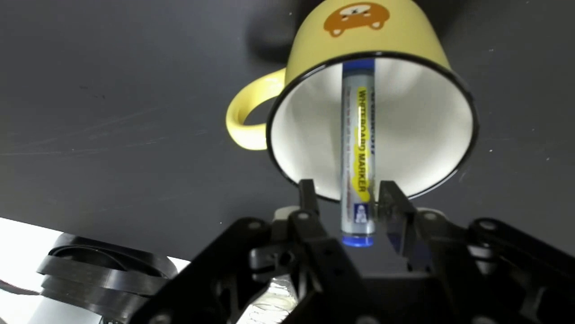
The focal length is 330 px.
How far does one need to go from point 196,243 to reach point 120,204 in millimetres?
109

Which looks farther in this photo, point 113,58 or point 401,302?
point 113,58

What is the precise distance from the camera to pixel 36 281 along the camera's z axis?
643 mm

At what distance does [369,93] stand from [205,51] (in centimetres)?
12.4

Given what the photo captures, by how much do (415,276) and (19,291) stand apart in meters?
0.904

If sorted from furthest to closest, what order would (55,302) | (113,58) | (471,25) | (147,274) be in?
1. (55,302)
2. (147,274)
3. (113,58)
4. (471,25)

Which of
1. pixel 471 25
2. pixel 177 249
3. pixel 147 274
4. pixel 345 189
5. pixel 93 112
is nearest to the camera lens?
pixel 345 189

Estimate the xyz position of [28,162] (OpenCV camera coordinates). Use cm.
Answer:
(-27.2, -0.1, 34.6)

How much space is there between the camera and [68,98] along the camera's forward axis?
10.71 inches

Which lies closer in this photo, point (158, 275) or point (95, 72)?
point (95, 72)

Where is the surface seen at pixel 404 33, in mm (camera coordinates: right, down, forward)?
(48, -54, 138)

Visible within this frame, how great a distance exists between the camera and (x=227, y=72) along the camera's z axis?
0.778 feet

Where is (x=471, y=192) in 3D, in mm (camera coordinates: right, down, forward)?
(169, 27, 306)

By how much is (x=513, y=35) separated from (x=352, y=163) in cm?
13.2

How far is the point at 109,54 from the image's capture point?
0.237 metres

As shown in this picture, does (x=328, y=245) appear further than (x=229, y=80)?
No

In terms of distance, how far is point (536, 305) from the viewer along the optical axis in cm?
10.2

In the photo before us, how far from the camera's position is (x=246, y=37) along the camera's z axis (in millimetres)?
216

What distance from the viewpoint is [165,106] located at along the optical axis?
26.7 cm

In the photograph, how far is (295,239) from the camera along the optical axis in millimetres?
112

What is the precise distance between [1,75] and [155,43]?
14.2 cm

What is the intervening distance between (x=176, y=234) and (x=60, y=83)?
230 millimetres

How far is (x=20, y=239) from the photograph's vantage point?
19.67 inches
